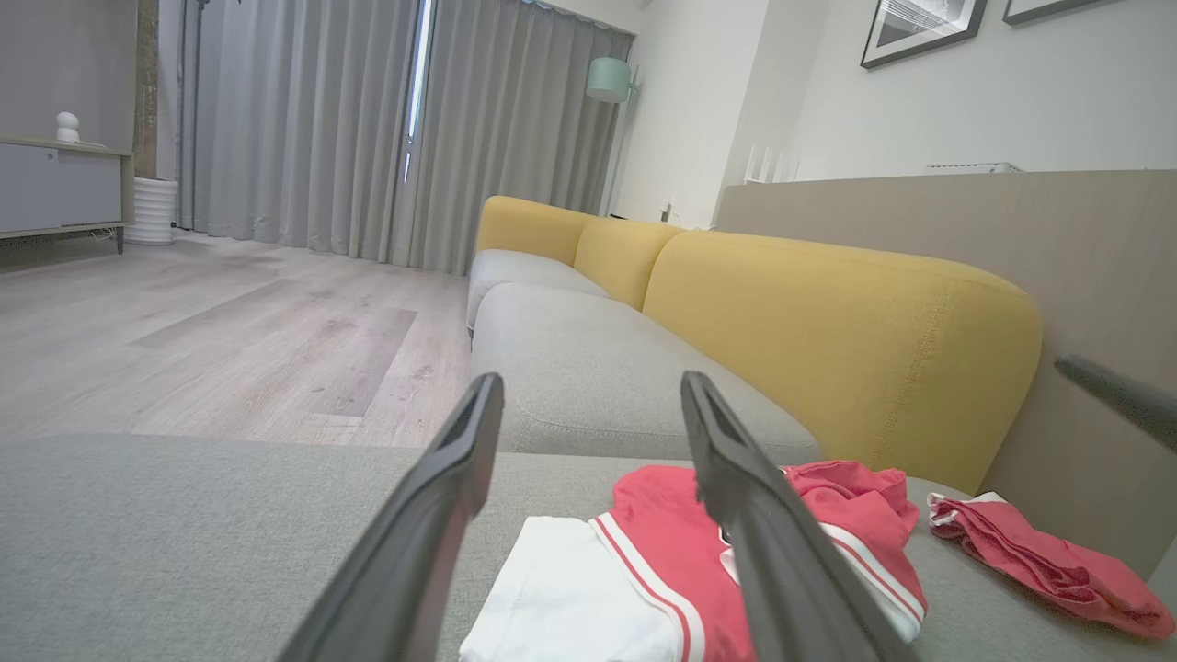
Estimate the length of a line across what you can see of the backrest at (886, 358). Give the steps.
True size ≈ 109.3 cm
Opposite edges: (645, 298), (1025, 393)
Size in pixels = sqrt((1025 - 645)^2 + (393 - 298)^2) = 392 px
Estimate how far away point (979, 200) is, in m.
0.908
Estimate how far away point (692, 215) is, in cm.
209.3
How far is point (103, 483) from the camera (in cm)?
28.5
